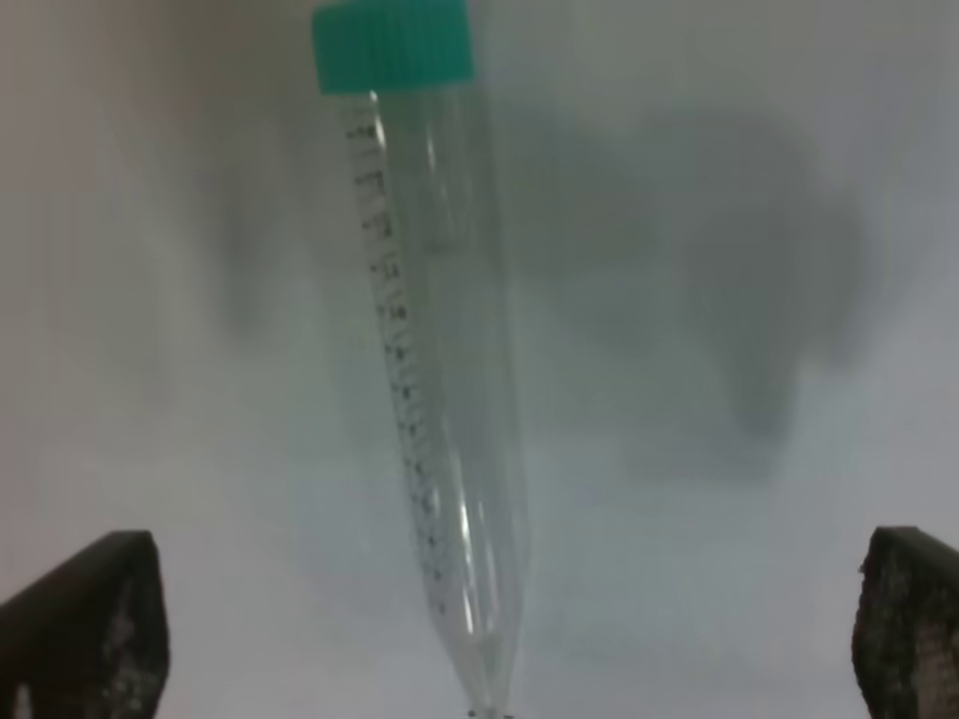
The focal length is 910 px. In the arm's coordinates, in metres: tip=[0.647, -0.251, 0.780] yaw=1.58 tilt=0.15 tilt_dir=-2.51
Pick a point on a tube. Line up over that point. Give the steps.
Tube: at (444, 375)
Where the gripper would land: (509, 472)
Error right in the image: about -0.011 m
Error up in the image: about 0.018 m
Image right, in the arm's axes = (cos(yaw), sin(yaw)) = (cos(1.58), sin(1.58)) = (-0.009, 1.000)
Image up, in the arm's axes = (-sin(yaw), cos(yaw)) = (-1.000, -0.009)
Move = error right * image right + error up * image up = -0.011 * (-0.009, 1.000) + 0.018 * (-1.000, -0.009) = (-0.018, -0.011) m
Target = tip + move = (0.647, -0.251) + (-0.018, -0.011) = (0.629, -0.262) m
Length of the move = sqrt((-0.018)^2 + (-0.011)^2) = 0.021 m
Already lined up (within 0.02 m)? 0.021 >= 0.02, so no
